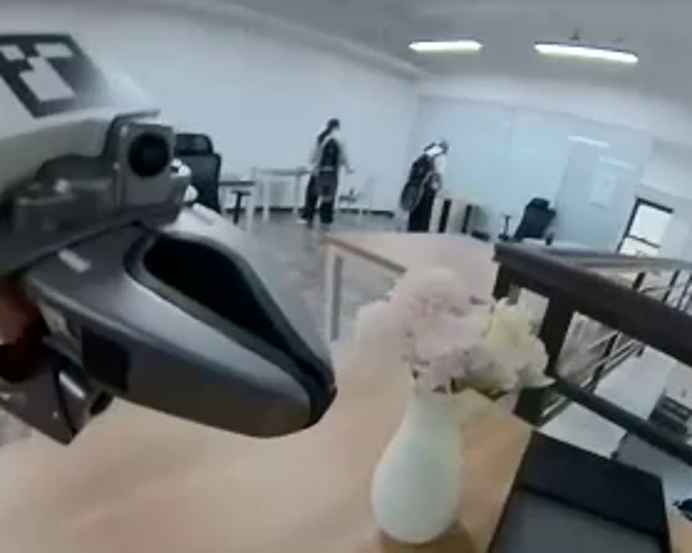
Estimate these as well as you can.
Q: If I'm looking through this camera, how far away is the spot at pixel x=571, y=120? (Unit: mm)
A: 4768
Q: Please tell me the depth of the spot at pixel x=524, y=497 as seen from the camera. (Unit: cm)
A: 33.4
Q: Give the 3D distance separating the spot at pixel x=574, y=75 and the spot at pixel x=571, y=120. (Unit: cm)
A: 66.1
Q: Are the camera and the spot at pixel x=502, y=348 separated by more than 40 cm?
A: no
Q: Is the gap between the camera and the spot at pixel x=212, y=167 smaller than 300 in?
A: yes
